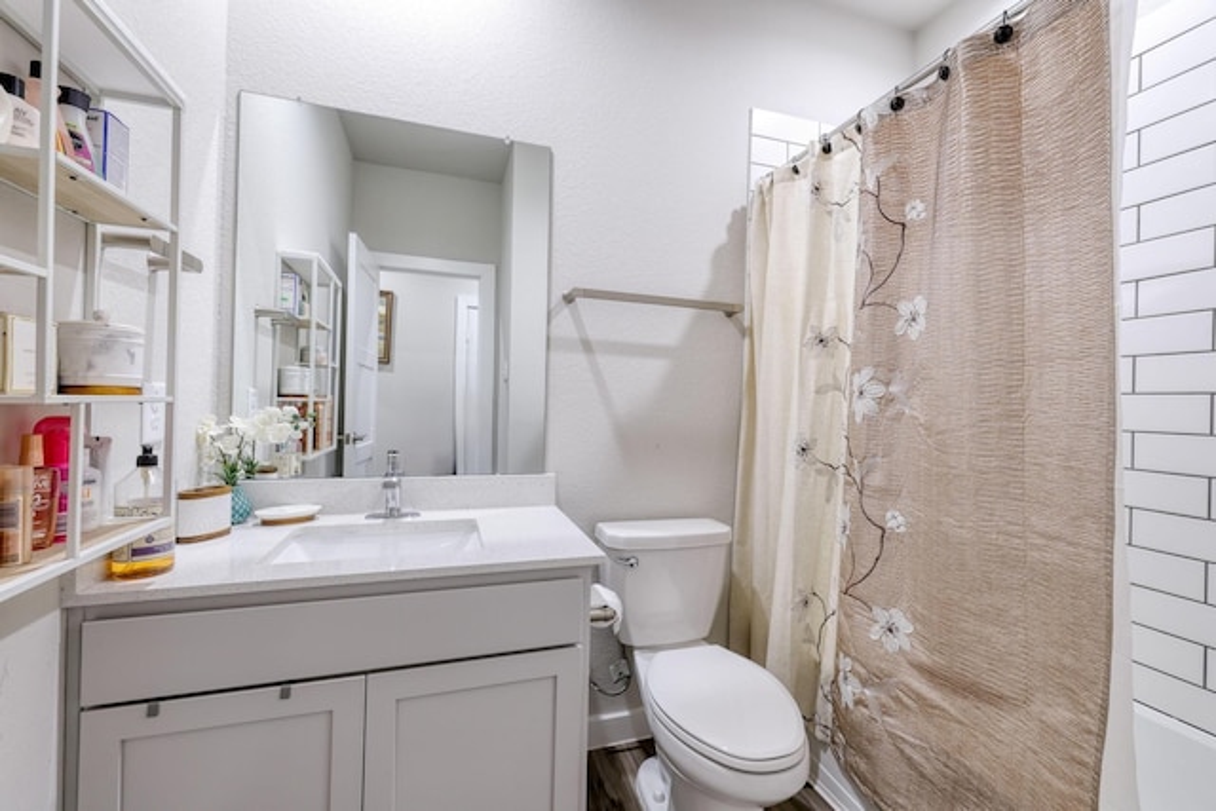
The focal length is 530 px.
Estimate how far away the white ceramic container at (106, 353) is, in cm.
77.6
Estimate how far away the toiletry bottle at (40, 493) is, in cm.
74.6
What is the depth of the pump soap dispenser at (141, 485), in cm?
99.0
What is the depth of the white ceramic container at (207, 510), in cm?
116.0
